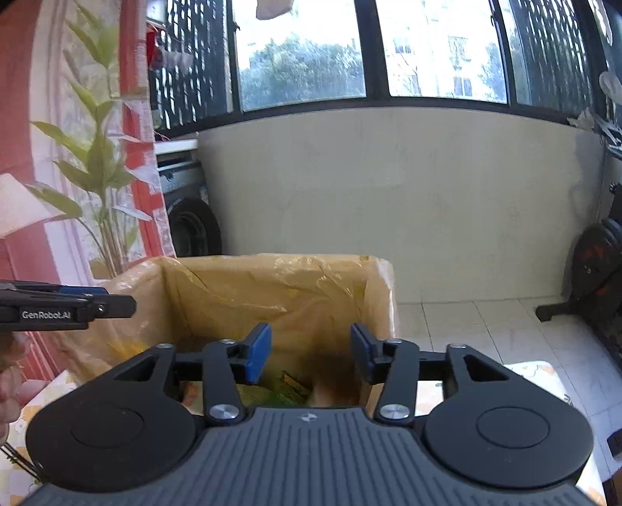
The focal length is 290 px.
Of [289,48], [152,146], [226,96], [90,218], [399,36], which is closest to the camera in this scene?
[90,218]

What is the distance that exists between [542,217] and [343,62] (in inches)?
50.44

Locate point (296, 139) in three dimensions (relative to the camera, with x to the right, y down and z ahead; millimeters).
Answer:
(-66, -550, 1263)

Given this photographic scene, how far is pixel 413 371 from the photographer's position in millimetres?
73

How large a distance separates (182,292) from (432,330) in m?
1.202

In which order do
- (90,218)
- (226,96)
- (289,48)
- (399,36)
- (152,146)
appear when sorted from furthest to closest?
(226,96)
(289,48)
(399,36)
(152,146)
(90,218)

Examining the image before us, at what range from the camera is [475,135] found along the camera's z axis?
1.085m

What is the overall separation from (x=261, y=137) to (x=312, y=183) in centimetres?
33.4

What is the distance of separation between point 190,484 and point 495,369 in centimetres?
8.1

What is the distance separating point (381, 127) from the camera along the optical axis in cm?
117.1

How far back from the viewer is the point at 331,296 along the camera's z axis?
296 mm

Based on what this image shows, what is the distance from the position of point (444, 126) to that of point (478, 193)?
0.351 metres

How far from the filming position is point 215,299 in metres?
0.338

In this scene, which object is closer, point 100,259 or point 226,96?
point 100,259

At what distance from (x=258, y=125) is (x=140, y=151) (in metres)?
0.738

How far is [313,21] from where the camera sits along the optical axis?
44.65 inches

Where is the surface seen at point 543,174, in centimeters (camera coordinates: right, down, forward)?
(115.4, -41.4, 104.5)

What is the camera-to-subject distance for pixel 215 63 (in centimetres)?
132.6

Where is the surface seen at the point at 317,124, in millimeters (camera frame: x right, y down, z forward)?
(33, -606, 1222)

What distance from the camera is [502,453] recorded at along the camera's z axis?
3.7 centimetres

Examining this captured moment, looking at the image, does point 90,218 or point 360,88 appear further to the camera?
point 360,88

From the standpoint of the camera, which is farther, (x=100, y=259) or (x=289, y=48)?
(x=289, y=48)

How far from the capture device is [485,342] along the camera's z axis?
109.9 centimetres
